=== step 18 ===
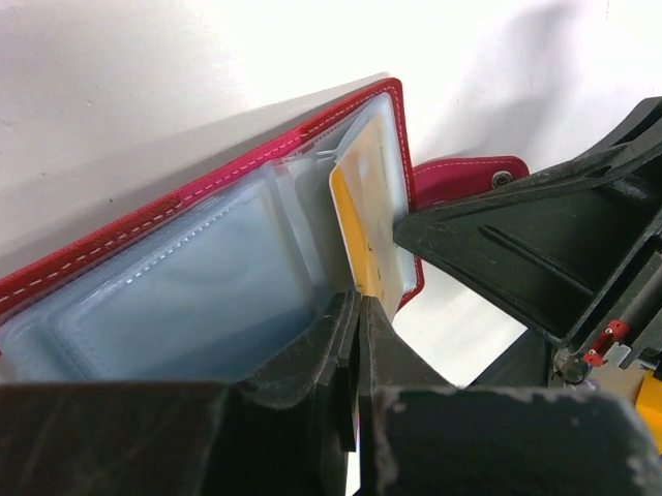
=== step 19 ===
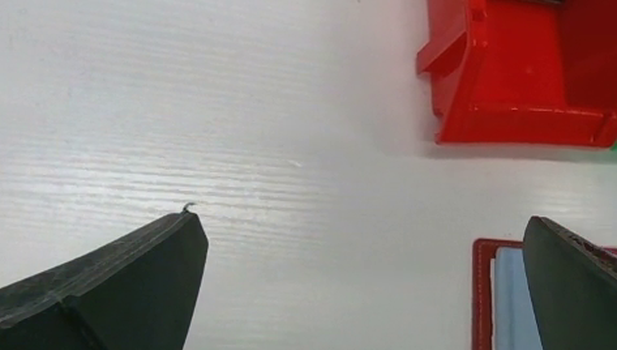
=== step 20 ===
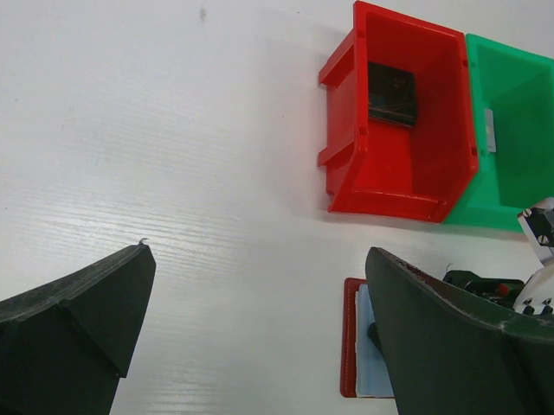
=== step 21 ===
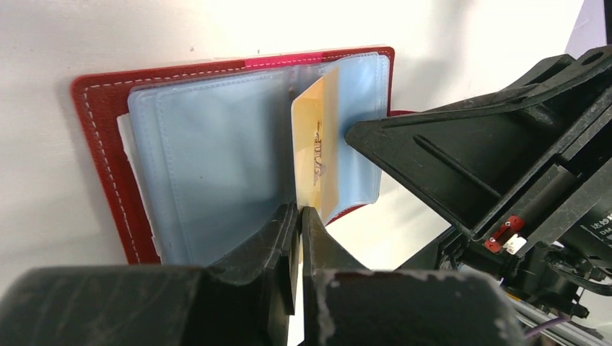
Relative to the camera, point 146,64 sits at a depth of 102 millimetres.
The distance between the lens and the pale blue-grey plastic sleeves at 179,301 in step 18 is 127 millimetres.
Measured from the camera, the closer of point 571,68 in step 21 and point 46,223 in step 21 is point 46,223 in step 21.
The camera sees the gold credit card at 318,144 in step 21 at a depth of 149 millimetres.
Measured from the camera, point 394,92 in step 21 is 208 millimetres away.
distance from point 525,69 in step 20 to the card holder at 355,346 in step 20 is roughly 336 millimetres
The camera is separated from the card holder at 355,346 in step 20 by 337 millimetres.
